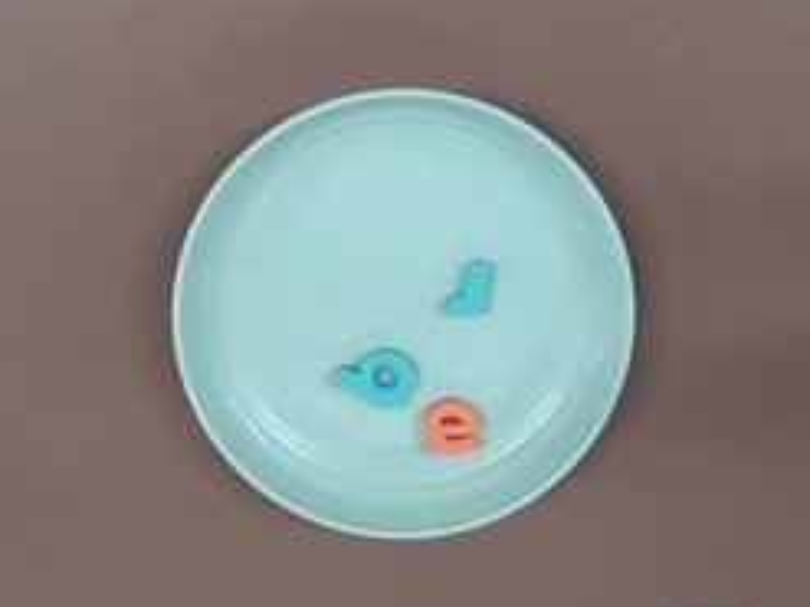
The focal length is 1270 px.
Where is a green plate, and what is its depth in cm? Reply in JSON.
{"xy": [405, 257], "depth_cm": 56.1}
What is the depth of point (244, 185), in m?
0.542
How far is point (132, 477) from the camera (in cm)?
58.2
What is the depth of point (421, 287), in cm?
56.3
